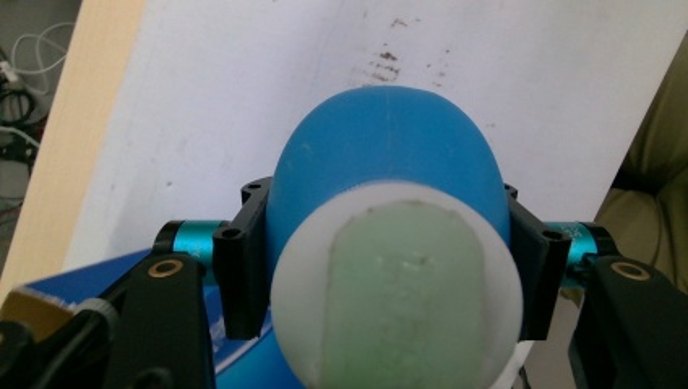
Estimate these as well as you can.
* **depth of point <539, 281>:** 8 centimetres
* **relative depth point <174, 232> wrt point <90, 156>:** -32 centimetres
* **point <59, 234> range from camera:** 42 centimetres
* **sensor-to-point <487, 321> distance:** 6 centimetres
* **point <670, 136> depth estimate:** 44 centimetres
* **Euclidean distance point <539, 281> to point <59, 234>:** 51 centimetres
